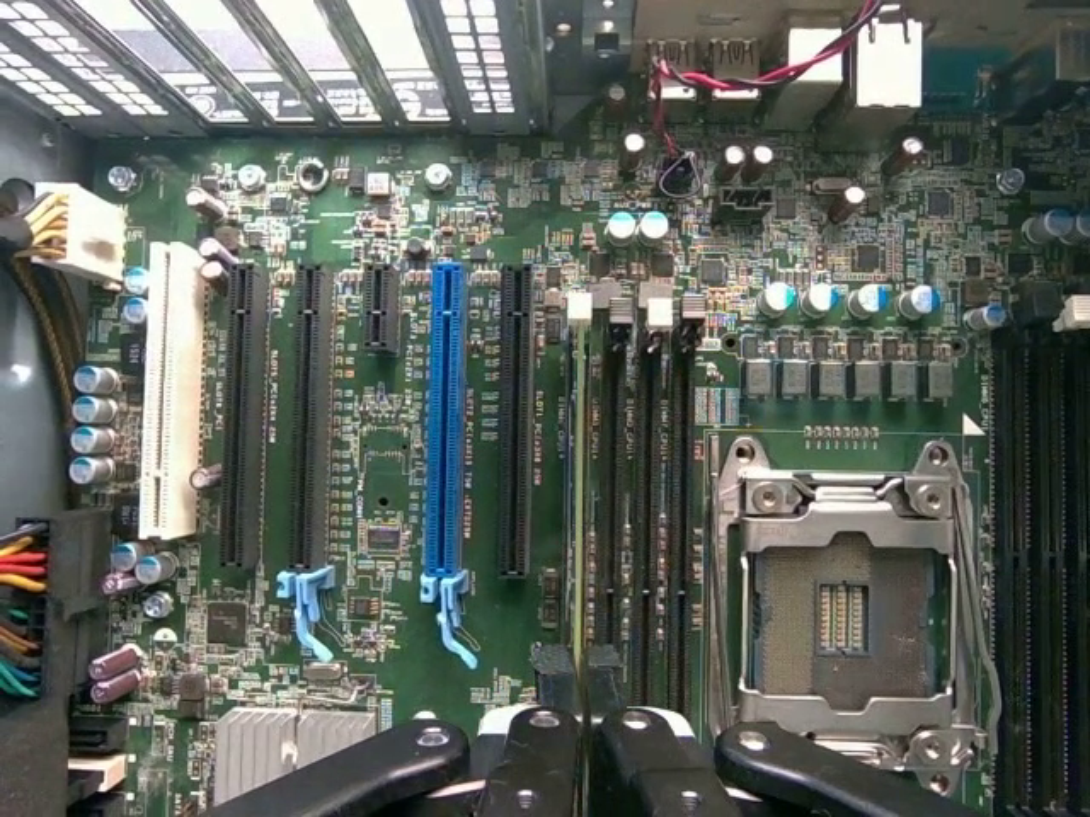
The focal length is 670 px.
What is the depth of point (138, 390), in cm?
21.0
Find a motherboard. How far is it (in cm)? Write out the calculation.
Location: (467, 404)
Edge pixels: (85, 462), (993, 460)
Apparent size = sqrt((993 - 85)**2 + (462 - 460)**2) = 908 px
Physical size ~ 27.4 cm
Depth = focal length * physical size / apparent size = 670 * 27.4 / 908 = 20.2 cm
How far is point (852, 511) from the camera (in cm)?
19.2
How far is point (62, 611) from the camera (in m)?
0.186
